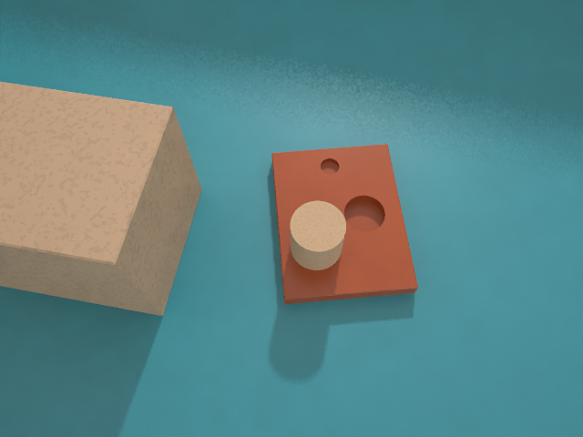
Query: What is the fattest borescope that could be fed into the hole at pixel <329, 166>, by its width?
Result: 1.1 cm
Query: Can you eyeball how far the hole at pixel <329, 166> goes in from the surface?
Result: 0.3 cm
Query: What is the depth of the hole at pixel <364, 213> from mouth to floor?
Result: 0.6 cm
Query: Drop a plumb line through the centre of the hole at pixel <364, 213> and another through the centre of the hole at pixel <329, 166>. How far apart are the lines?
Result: 3.5 cm
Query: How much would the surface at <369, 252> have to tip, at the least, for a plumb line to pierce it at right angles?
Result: 0°
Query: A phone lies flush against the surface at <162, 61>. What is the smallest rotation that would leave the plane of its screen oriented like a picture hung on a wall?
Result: 90°
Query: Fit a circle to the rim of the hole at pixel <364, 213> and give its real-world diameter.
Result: 2.2 cm
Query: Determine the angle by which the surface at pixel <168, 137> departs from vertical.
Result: 0°
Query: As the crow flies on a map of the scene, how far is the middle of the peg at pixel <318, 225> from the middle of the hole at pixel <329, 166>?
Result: 5.0 cm
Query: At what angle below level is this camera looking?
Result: 64°
